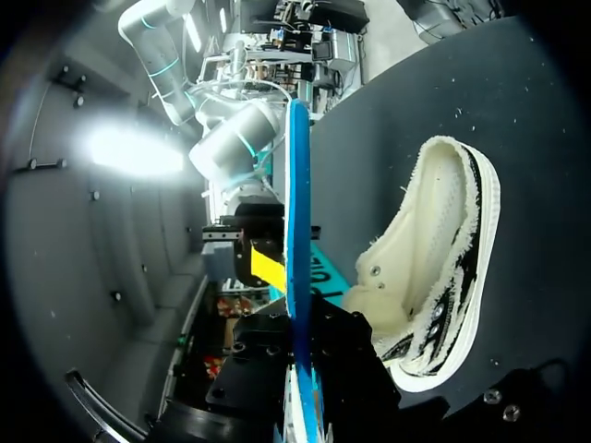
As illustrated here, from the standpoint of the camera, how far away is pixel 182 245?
4306 millimetres

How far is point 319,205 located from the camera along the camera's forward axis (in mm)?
581

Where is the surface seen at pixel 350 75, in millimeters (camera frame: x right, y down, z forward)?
(469, -1454, 1403)

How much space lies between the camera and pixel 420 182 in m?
0.146

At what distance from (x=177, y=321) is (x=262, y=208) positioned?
3945mm

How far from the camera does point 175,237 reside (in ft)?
13.046

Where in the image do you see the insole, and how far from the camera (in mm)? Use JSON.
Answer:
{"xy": [295, 204], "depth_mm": 82}

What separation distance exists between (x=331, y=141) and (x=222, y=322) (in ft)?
14.589

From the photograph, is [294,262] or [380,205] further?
[380,205]

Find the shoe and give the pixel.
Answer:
(443, 268)

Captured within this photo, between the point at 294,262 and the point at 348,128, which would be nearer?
the point at 294,262

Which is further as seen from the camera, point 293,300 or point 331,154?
point 331,154

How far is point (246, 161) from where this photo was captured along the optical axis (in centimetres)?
32.9

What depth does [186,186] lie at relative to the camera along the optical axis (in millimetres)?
4403

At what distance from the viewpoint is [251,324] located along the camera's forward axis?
0.257 feet

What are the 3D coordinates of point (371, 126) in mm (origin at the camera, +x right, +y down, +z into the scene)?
(118, -168, 281)

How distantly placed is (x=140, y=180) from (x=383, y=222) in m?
3.796

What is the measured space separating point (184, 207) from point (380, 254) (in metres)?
5.351

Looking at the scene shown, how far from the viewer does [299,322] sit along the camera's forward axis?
83 mm
